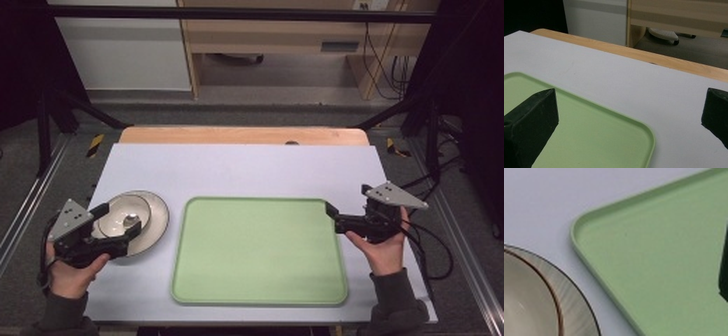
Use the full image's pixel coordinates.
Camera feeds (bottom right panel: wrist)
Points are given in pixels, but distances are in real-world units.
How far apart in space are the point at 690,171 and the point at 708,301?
185 millimetres

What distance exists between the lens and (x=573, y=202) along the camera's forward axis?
34.9 cm

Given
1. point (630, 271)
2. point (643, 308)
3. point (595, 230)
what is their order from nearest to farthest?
point (643, 308) < point (630, 271) < point (595, 230)

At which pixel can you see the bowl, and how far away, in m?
[507, 298], 0.205 m

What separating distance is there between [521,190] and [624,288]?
0.519 feet

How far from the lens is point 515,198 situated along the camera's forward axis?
34.1 cm

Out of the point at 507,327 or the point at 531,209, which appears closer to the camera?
the point at 507,327

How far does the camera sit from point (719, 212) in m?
0.370

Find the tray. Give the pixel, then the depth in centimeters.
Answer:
(714, 207), 37.4 centimeters

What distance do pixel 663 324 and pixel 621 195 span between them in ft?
0.507

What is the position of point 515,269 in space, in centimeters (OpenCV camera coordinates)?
(-6.1, 1.1, 19.9)

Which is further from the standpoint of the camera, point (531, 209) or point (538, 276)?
point (531, 209)

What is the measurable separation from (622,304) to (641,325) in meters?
0.021

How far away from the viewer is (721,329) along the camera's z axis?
27.5cm

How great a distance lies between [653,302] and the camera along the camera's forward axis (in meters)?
0.281

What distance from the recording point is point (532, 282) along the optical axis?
0.195 metres

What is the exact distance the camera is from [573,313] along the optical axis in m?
0.238

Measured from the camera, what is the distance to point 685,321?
27.5 cm

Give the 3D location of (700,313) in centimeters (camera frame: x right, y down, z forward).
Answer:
(6.2, 4.6, 28.2)
